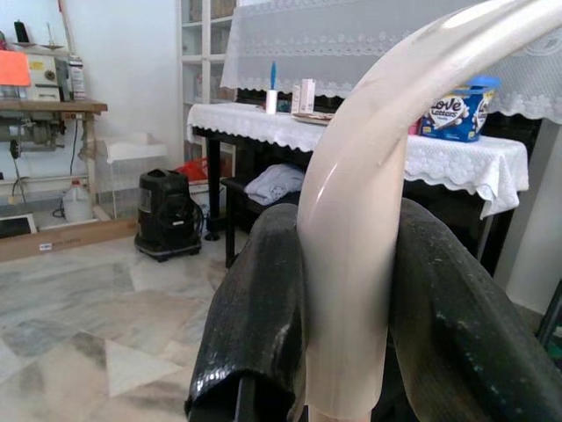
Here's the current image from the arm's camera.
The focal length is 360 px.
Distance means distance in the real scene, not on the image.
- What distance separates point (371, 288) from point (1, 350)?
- ~1.422 meters.
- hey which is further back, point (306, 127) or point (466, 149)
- Point (306, 127).
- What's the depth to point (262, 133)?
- ~1.420 meters.
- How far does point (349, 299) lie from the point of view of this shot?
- ~0.074 meters.
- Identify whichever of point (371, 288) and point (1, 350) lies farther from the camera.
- Point (1, 350).
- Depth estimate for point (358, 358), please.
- ~0.081 meters.
